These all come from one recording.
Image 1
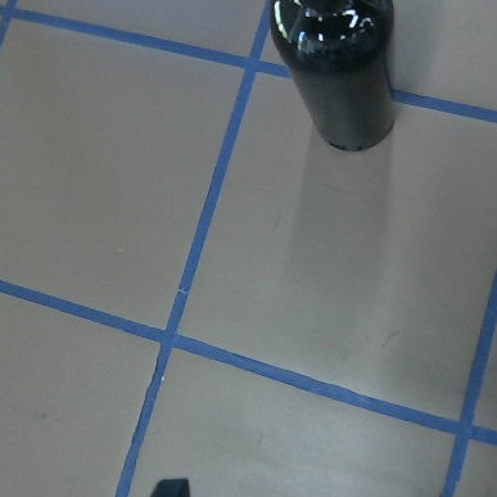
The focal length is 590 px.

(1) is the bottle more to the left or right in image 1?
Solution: Right.
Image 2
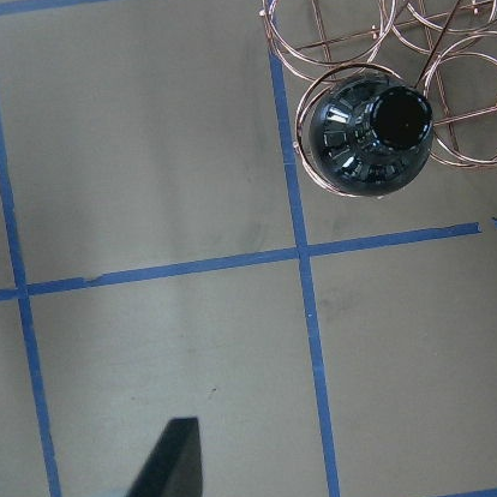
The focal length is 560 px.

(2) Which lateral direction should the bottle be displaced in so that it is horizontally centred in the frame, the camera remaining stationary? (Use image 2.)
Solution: Left.
